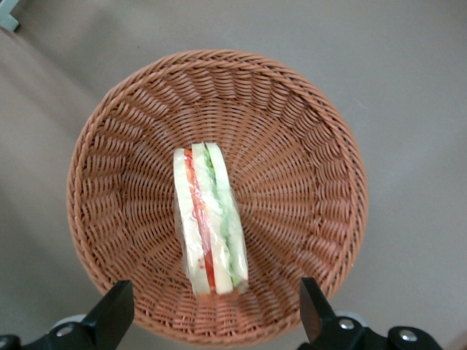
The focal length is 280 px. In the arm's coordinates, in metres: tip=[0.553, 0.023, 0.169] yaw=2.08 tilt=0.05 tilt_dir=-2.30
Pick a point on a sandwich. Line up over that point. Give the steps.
Sandwich: pixel (209, 220)
Going straight down, the gripper lands at: (221, 234)
Gap right in the image ≈ -0.010 m
Gap up in the image ≈ 0.009 m
Image right, in the arm's axes = (cos(yaw), sin(yaw)) = (cos(2.08), sin(2.08)) = (-0.487, 0.873)
Image up, in the arm's axes = (-sin(yaw), cos(yaw)) = (-0.873, -0.487)
Move = gap right × image right + gap up × image up = -0.010 × (-0.487, 0.873) + 0.009 × (-0.873, -0.487) = (-0.003, -0.013) m
Target = tip + move = (0.553, 0.023) + (-0.003, -0.013) = (0.550, 0.010) m
Length of the move = √((-0.003)² + (-0.013)²) = 0.013 m
Already lined up (within 0.02 m)? 0.013 < 0.02, so yes
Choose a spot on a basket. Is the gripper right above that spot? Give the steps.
Basket: pixel (306, 146)
Going straight down, the gripper lands at: (221, 234)
Gap right in the image ≈ 0.089 m
Gap up in the image ≈ 0.071 m
Image right, in the arm's axes = (cos(yaw), sin(yaw)) = (cos(2.08), sin(2.08)) = (-0.487, 0.873)
Image up, in the arm's axes = (-sin(yaw), cos(yaw)) = (-0.873, -0.487)
Move = gap right × image right + gap up × image up = 0.089 × (-0.487, 0.873) + 0.071 × (-0.873, -0.487) = (-0.105, 0.043) m
Target = tip + move = (0.553, 0.023) + (-0.105, 0.043) = (0.448, 0.066) m
Length of the move = √((-0.105)² + 0.043²) = 0.113 m
Lined up (within 0.02 m)? 0.113 ≥ 0.02, so no
